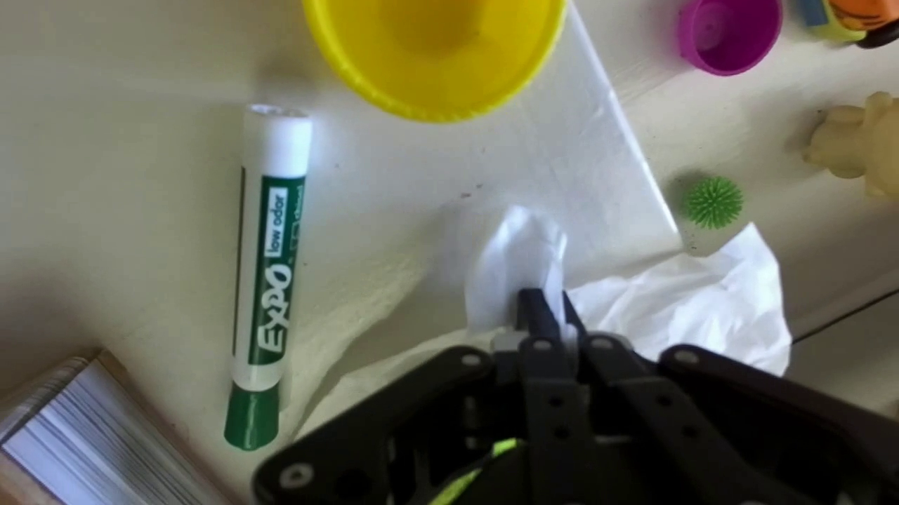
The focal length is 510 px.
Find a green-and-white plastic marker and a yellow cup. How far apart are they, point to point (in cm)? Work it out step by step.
Green-and-white plastic marker: at (276, 127), depth ≈ 14.0 cm
Yellow cup: at (438, 57), depth ≈ 14.3 cm
Gap across the image ≈ 4.8 cm
Depth gap = 14.3 - 14.0 = 0.3 cm
Distance = sqrt(gap across the image^2 + depth gap^2) = sqrt(4.8^2 + 0.3^2) = 4.8 cm
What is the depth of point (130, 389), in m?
0.19
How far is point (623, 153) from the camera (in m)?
0.16
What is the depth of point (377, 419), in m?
0.10
